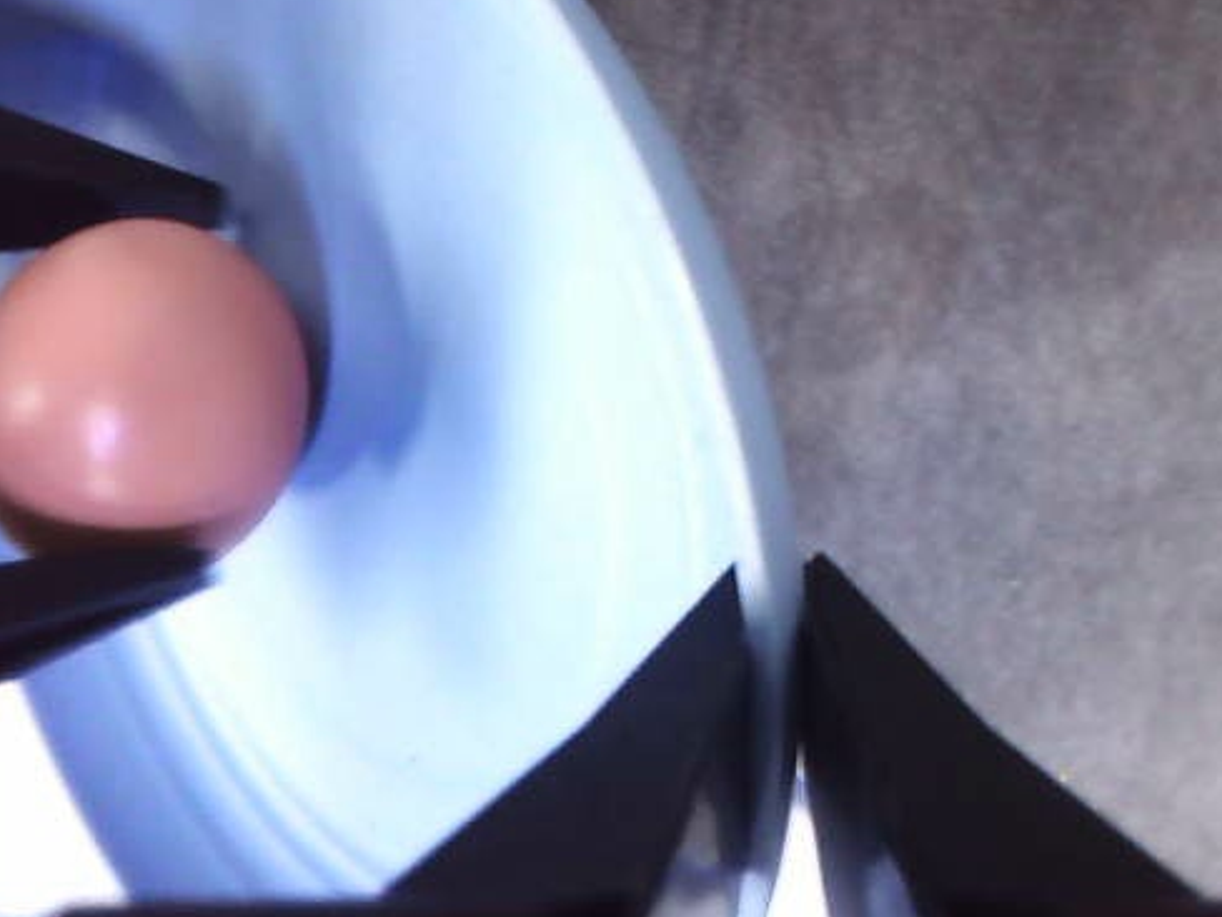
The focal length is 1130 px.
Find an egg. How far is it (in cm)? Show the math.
Pixel: (136, 384)
Opposite edges: (135, 221), (135, 539)
Size in the image = 539 - 221 = 318 px
True size ≈ 4.6 cm
Distance = focal length · true size / size in the image = 1130 · 4.6 / 318 = 16.3 cm
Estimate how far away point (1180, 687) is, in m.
0.196
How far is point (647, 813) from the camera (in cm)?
7.4
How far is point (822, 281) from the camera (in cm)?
23.6
